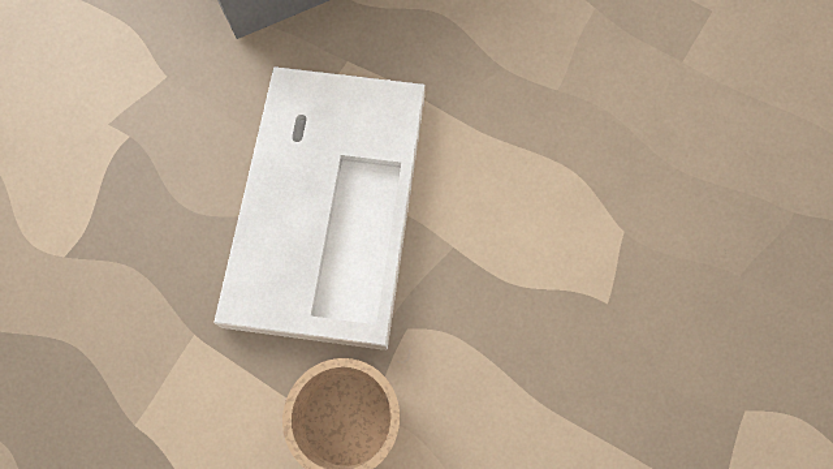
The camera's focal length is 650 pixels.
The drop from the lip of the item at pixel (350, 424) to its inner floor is 0.9 in.
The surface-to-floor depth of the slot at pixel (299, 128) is 0.4 in.
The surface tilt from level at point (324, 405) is 0°.
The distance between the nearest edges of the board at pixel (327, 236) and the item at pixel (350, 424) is 0.4 in.
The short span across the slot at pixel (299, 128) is 0.2 in.
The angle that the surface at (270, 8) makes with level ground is 90°.
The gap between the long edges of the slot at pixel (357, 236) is 1.1 in.
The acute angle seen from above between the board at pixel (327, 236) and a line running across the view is 82°.
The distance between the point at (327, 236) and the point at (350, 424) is 3.2 in.
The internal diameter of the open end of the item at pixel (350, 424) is 1.5 in.
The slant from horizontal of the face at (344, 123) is 0°.
